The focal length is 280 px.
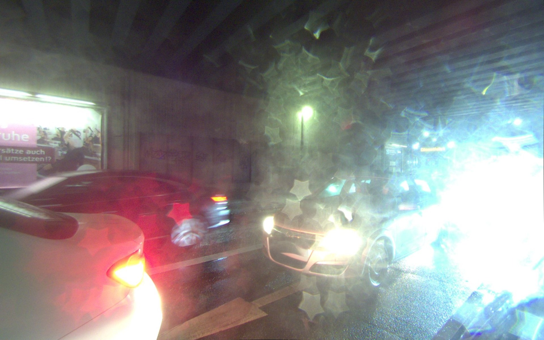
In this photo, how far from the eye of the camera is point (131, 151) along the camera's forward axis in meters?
10.4

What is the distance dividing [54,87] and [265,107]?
883 centimetres

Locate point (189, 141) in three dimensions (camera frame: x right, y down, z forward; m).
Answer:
(-3.31, -1.02, 11.87)

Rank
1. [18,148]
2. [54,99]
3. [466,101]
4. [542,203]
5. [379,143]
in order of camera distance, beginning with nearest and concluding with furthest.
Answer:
[18,148] → [54,99] → [542,203] → [466,101] → [379,143]

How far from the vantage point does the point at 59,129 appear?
8.79 meters

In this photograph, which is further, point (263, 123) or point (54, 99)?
point (263, 123)

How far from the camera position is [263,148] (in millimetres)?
14652

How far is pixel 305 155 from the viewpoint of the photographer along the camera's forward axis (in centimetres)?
1690

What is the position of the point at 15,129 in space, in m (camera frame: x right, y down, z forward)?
(-7.32, -1.05, 8.13)

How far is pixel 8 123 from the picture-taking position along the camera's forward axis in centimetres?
803

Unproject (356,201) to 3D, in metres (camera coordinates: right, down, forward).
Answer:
(1.62, 0.61, 5.16)

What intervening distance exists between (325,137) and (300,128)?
2430 millimetres

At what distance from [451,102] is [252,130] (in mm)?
12077

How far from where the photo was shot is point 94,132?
9.46 metres

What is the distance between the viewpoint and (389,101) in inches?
666

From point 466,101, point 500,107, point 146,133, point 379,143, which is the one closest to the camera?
point 146,133

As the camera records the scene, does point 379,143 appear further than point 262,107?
Yes

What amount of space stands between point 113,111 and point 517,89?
18.1m

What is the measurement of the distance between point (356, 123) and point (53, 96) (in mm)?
17860

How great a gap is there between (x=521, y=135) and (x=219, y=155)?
247 ft

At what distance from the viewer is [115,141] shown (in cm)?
997

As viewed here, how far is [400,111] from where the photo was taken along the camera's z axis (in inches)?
785
